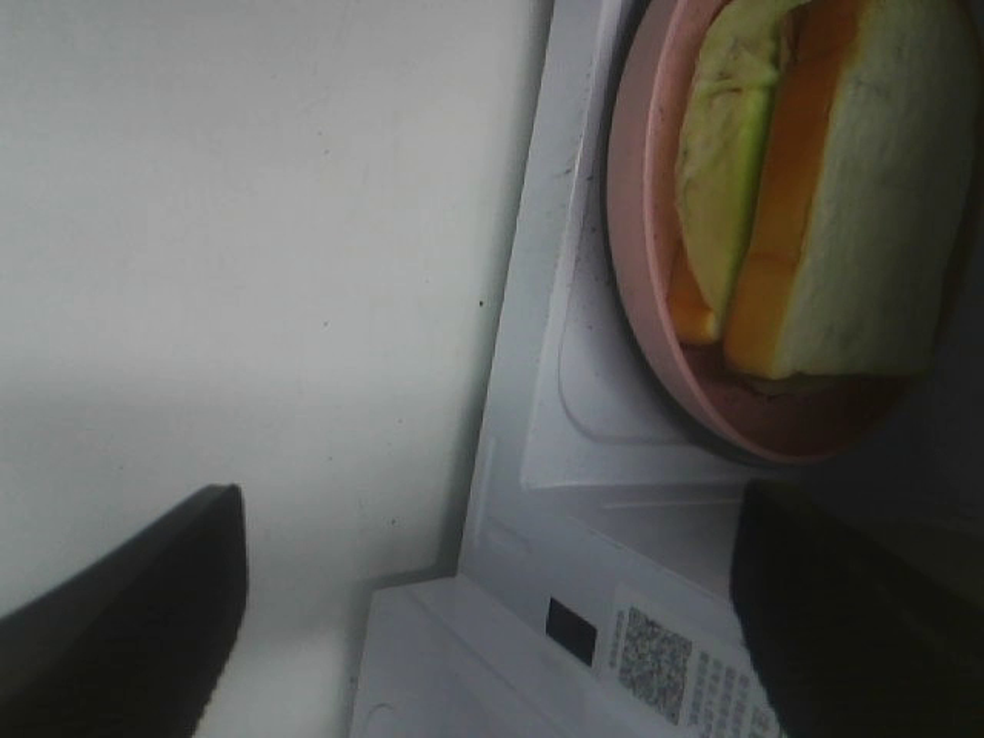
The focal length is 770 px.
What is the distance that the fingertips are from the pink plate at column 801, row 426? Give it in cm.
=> 22.2
